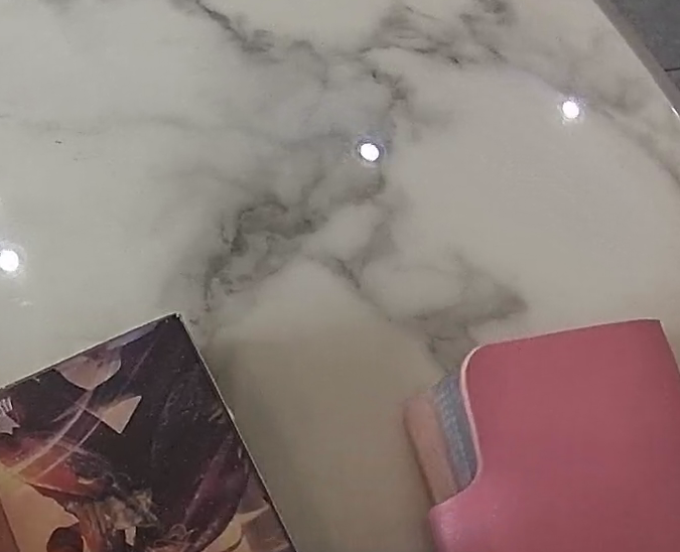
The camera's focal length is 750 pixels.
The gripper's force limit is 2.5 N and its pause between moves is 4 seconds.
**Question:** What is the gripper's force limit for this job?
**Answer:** The gripper's force limit is 2.5 N.

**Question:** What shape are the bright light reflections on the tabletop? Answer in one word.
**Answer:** Round

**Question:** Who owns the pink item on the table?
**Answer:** The photo can't show who owns it, so I can't tell.

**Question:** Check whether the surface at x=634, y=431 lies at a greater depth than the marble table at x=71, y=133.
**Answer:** No

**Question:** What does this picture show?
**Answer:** A glossy white marble-patterned surface with grey veins holds a dark illustrated item at the lower left and a pink item at the lower right.

